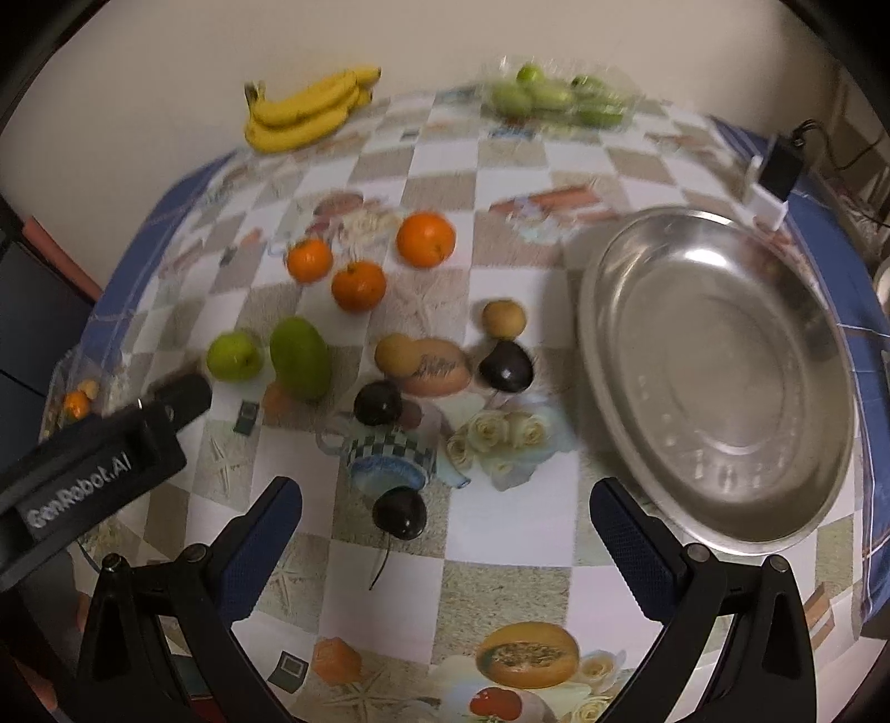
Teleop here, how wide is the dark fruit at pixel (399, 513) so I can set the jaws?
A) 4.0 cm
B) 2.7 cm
B)
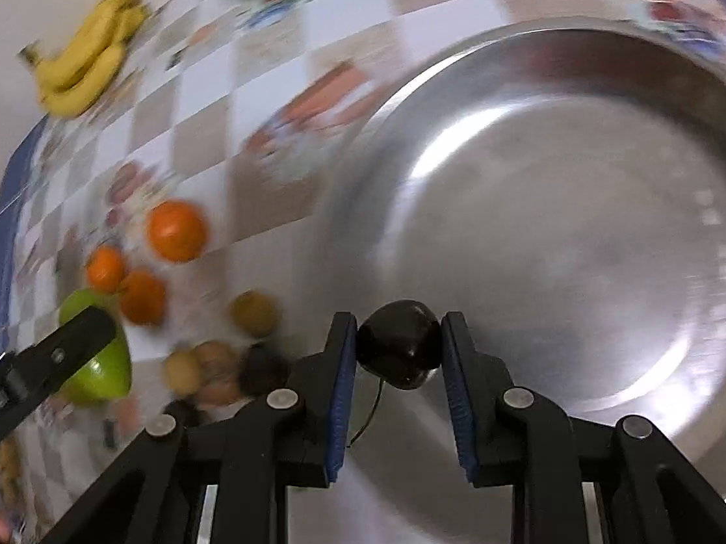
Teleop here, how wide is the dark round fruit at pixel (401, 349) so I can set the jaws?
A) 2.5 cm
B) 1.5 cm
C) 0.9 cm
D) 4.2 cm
A)
